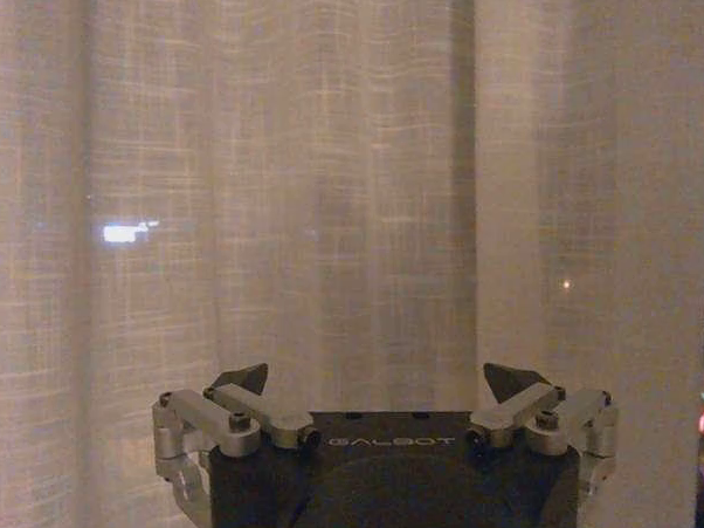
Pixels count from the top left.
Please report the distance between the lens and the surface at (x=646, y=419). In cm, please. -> 45.5
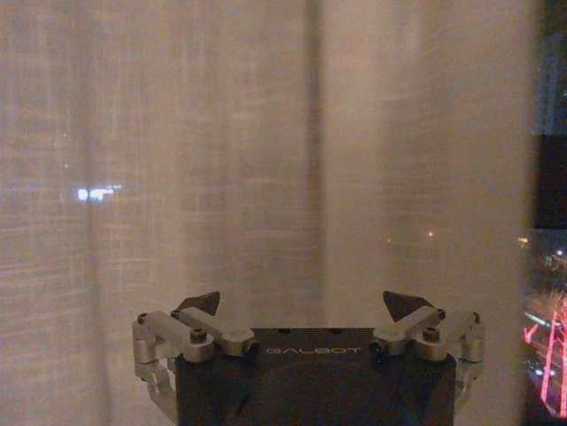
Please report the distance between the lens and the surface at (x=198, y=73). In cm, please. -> 43.5
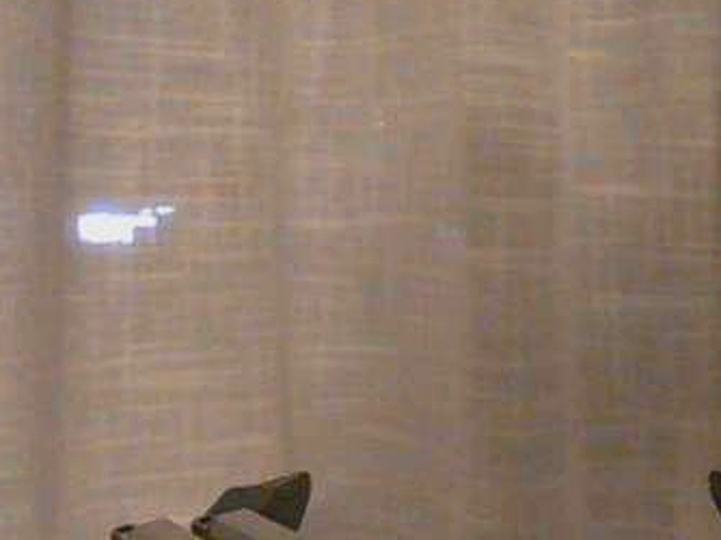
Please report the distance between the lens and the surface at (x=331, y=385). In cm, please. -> 60.8
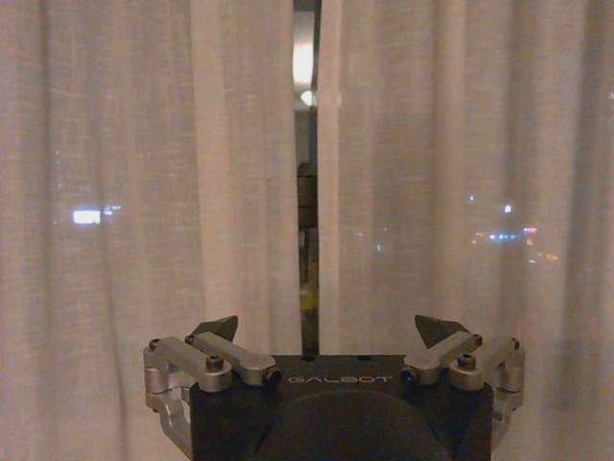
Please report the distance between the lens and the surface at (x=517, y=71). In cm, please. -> 52.7
